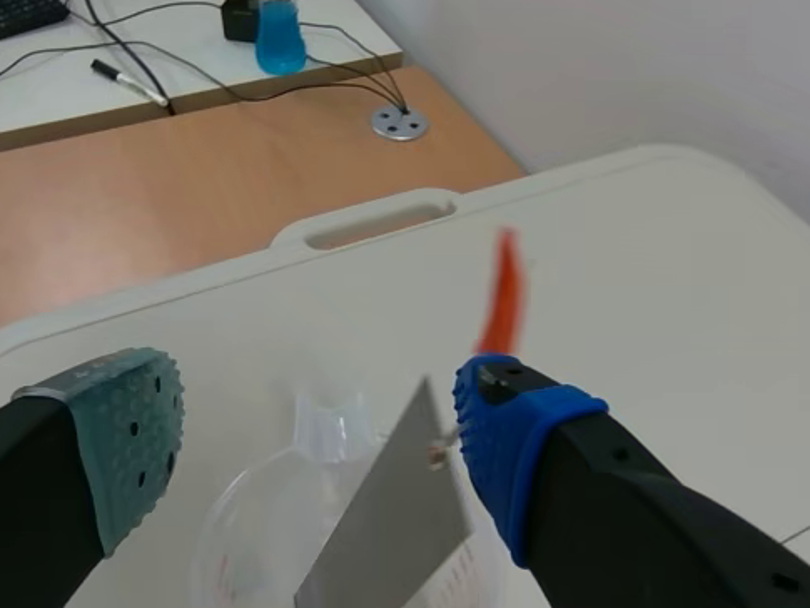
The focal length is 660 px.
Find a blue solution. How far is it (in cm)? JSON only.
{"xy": [279, 44], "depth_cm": 87.0}
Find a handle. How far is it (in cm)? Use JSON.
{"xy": [349, 224], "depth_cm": 43.3}
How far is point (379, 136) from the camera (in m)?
0.836
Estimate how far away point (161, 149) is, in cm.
78.8
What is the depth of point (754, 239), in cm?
45.1
